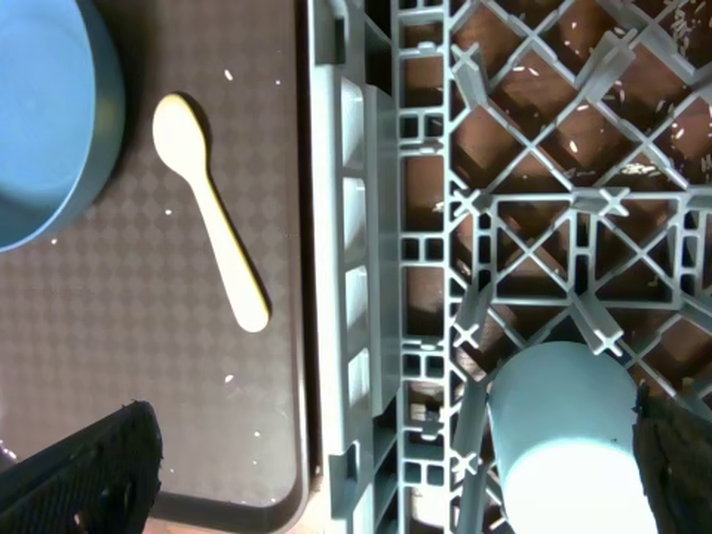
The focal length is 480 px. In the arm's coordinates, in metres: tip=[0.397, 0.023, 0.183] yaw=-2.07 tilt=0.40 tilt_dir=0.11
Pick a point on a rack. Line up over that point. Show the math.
Rack: pixel (378, 223)
Where the gripper would land: (454, 315)
Offset right in the picture ≈ -0.039 m
Offset up in the picture ≈ 0.040 m
Picture right, in the arm's axes = (cos(yaw), sin(yaw)) = (cos(-2.07), sin(-2.07)) = (-0.479, -0.878)
Picture up, in the arm's axes = (-sin(yaw), cos(yaw)) = (0.878, -0.479)
Move = offset right * picture right + offset up * picture up = -0.039 * (-0.479, -0.878) + 0.040 * (0.878, -0.479) = (0.054, 0.015) m
Target = tip + move = (0.397, 0.023) + (0.054, 0.015) = (0.451, 0.038) m
Distance to move = sqrt(0.054^2 + 0.015^2) = 0.056 m
Lined up before the move (within 0.02 m)? 0.056 >= 0.02, so no
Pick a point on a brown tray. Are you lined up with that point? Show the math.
Brown tray: pixel (111, 341)
Where the gripper would land: (454, 315)
Offset right in the picture ≈ -0.251 m
Offset up in the picture ≈ -0.047 m
Picture right, in the arm's axes = (cos(yaw), sin(yaw)) = (cos(-2.07), sin(-2.07)) = (-0.479, -0.878)
Picture up, in the arm's axes = (-sin(yaw), cos(yaw)) = (0.878, -0.479)
Move = offset right * picture right + offset up * picture up = -0.251 * (-0.479, -0.878) + (-0.047) * (0.878, -0.479) = (0.079, 0.243) m
Target = tip + move = (0.397, 0.023) + (0.079, 0.243) = (0.476, 0.266) m
Distance to move = sqrt(0.079^2 + 0.243^2) = 0.256 m
Lined up (within 0.02 m)? 0.256 >= 0.02, so no
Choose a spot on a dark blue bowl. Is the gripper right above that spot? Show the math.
Dark blue bowl: pixel (6, 120)
Where the gripper would land: (454, 315)
Offset right in the picture ≈ -0.325 m
Offset up in the picture ≈ 0.111 m
Picture right, in the arm's axes = (cos(yaw), sin(yaw)) = (cos(-2.07), sin(-2.07)) = (-0.479, -0.878)
Picture up, in the arm's axes = (-sin(yaw), cos(yaw)) = (0.878, -0.479)
Move = offset right * picture right + offset up * picture up = -0.325 * (-0.479, -0.878) + 0.111 * (0.878, -0.479) = (0.253, 0.232) m
Target = tip + move = (0.397, 0.023) + (0.253, 0.232) = (0.650, 0.255) m
Distance to move = sqrt(0.253^2 + 0.232^2) = 0.343 m
Lined up (within 0.02 m)? 0.343 >= 0.02, so no
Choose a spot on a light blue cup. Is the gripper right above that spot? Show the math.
Light blue cup: pixel (561, 430)
Where the gripper would land: (454, 315)
Offset right in the picture ≈ 0.044 m
Offset up in the picture ≈ -0.035 m
Picture right, in the arm's axes = (cos(yaw), sin(yaw)) = (cos(-2.07), sin(-2.07)) = (-0.479, -0.878)
Picture up, in the arm's axes = (-sin(yaw), cos(yaw)) = (0.878, -0.479)
Move = offset right * picture right + offset up * picture up = 0.044 * (-0.479, -0.878) + (-0.035) * (0.878, -0.479) = (-0.052, -0.022) m
Target = tip + move = (0.397, 0.023) + (-0.052, -0.022) = (0.345, 0.001) m
Distance to move = sqrt((-0.052)^2 + (-0.022)^2) = 0.056 m
Lined up (within 0.02 m)? 0.056 >= 0.02, so no
